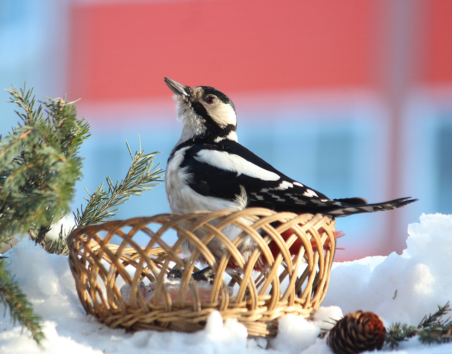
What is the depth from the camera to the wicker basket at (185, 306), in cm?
269.1
